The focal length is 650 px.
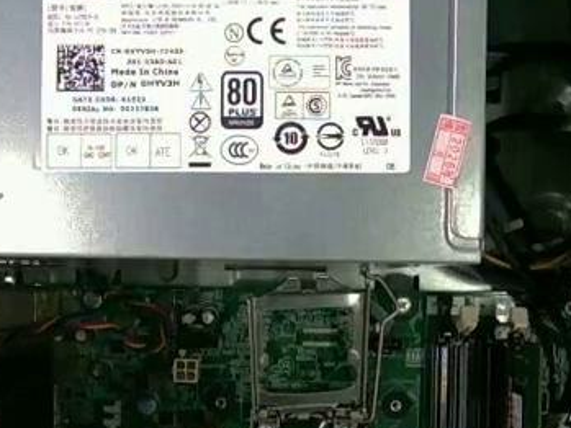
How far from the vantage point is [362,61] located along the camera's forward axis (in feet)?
0.460

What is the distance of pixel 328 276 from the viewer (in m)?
0.267

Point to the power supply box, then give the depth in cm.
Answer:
(216,74), 13.9 cm

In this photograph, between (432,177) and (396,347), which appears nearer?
(432,177)

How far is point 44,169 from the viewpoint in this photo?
135 mm

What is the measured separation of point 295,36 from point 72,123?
50mm

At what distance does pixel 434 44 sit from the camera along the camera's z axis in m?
0.141

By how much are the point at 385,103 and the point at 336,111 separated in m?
0.010

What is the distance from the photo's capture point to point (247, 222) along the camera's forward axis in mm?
136

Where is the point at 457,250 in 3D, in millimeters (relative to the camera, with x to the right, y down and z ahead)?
(36, 8, 137)

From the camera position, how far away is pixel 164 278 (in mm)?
278

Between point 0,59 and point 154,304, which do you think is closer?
point 0,59

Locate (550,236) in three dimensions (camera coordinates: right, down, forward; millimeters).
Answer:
(115, 10, 283)

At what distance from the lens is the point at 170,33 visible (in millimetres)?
139

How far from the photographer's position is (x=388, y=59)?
0.140 metres

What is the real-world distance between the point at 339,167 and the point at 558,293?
173 mm

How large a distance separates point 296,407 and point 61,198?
16.6 centimetres
